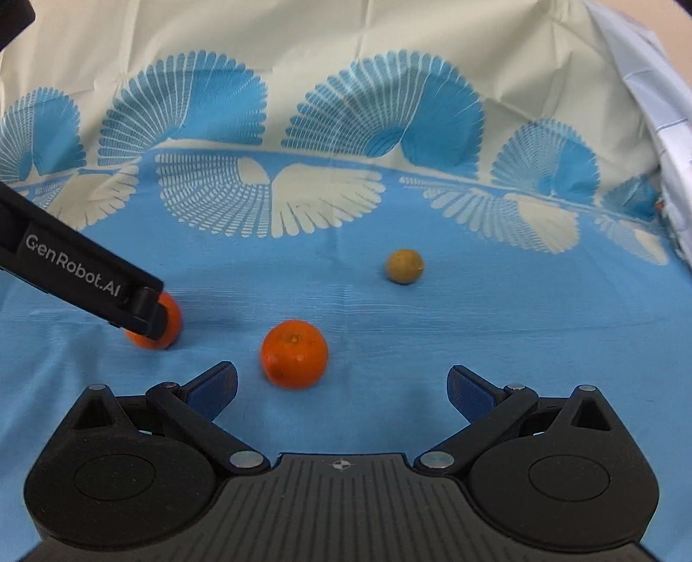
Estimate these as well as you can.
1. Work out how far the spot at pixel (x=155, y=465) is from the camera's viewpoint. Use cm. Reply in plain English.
The depth is 4.9 centimeters.
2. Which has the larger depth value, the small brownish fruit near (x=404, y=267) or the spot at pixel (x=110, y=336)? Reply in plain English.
Probably the small brownish fruit near (x=404, y=267).
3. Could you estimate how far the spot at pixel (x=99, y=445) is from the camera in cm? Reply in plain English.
Looks like 5.0 centimeters.
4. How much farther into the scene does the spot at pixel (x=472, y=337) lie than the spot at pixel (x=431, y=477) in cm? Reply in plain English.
The spot at pixel (x=472, y=337) sits 15.2 centimeters further back.
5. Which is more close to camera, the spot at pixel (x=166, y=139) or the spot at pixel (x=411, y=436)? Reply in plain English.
The spot at pixel (x=411, y=436) is closest.
